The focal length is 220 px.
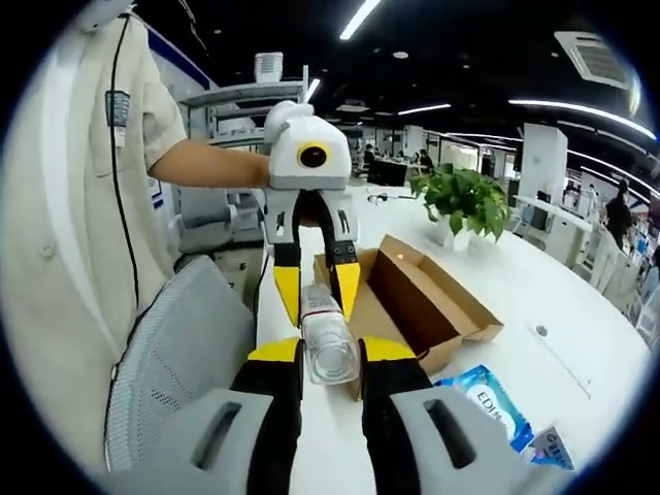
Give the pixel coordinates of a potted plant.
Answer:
(464,201)

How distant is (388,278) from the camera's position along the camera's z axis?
17.58 inches

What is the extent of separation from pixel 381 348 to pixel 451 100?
5.75m

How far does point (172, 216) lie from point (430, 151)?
6.40 meters

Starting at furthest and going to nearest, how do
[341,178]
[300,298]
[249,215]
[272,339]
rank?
[249,215]
[272,339]
[341,178]
[300,298]

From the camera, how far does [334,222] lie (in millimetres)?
197

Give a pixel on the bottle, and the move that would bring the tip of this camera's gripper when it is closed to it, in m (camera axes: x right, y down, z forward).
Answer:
(328, 332), offset (-0.013, -0.007, -0.016)

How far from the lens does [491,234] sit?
2.726 ft

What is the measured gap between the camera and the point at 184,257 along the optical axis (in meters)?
2.11

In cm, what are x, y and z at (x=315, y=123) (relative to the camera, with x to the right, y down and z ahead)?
(-1.4, -10.5, 16.9)

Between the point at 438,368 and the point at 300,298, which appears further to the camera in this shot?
the point at 438,368

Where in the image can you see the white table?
[535,289]

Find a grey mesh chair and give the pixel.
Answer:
(179, 361)

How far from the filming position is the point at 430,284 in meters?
0.48

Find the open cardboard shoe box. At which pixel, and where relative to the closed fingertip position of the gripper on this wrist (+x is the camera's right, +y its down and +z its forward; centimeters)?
(439,309), offset (15.6, 4.7, 16.7)

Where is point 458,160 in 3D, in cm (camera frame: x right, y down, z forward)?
(365.3, -239.6, 514.7)

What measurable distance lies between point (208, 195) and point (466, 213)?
1.85 m

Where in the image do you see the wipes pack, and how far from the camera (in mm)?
(484,397), 183 mm

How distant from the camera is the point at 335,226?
0.20 metres

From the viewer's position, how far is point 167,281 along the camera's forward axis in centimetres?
23.4

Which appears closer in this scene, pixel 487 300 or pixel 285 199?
pixel 285 199

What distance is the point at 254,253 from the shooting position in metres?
2.29

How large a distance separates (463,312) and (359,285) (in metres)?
0.25
